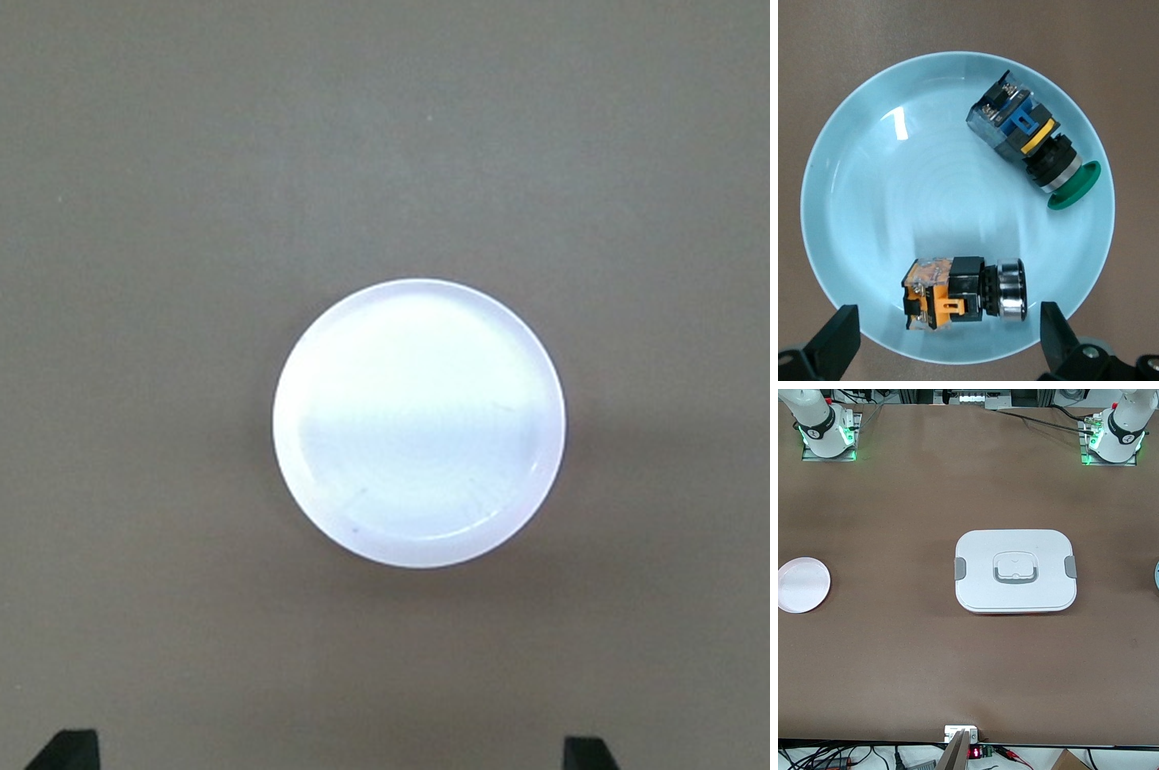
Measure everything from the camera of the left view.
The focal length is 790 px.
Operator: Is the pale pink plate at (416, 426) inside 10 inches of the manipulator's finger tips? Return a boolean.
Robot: false
